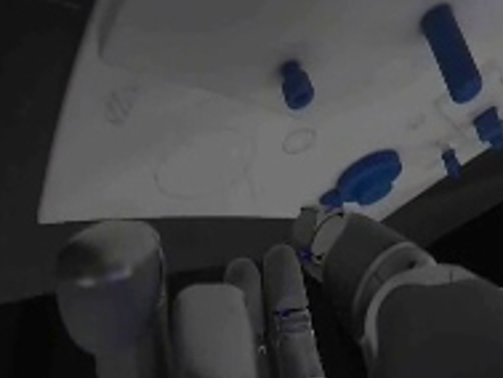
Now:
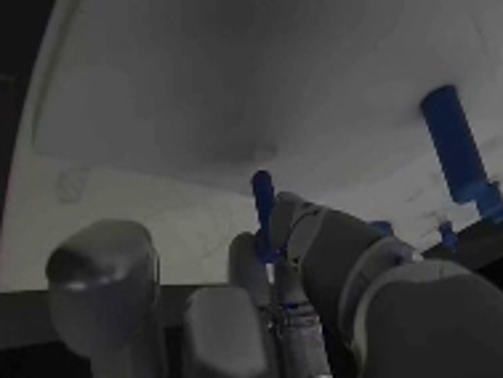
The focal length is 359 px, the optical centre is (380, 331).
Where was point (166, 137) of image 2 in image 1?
[212, 47]
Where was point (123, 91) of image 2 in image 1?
[182, 4]
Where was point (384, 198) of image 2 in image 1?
[391, 122]
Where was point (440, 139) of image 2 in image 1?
[439, 49]
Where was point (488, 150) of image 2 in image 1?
[485, 72]
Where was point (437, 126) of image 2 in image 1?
[437, 43]
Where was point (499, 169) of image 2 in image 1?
[496, 93]
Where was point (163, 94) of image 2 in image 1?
[214, 8]
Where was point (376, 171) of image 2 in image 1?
[384, 90]
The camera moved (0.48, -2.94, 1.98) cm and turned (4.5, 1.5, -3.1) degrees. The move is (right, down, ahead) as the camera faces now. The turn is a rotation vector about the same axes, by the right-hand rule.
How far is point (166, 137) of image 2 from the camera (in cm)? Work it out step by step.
In image 1: (212, 47)
Lens distortion: too large to triangulate
Estimated depth ~ 8.9 cm
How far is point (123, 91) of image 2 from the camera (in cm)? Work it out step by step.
In image 1: (182, 4)
Lens distortion: too large to triangulate
Estimated depth ~ 6.8 cm
